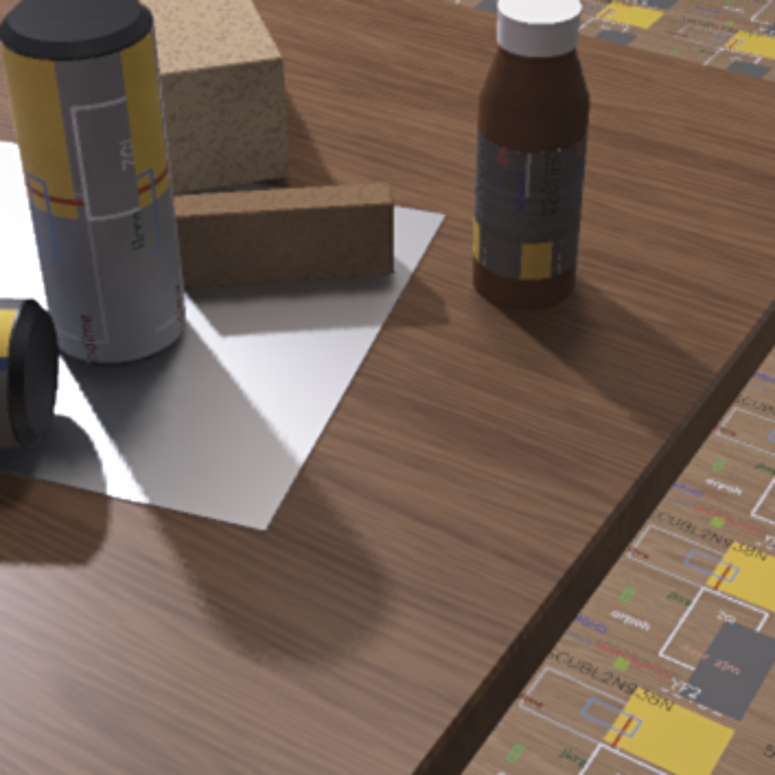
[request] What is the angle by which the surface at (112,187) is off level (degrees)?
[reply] 90
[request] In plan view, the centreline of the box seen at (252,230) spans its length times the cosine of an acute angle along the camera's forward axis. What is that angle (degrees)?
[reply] 84
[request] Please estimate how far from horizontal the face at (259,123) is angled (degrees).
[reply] 90
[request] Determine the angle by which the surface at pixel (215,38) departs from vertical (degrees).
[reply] 90
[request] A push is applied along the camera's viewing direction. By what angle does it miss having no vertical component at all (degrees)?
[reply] 38
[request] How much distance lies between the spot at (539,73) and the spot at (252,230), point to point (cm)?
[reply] 13.3
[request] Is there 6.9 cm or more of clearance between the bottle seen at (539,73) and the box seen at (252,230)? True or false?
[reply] False.
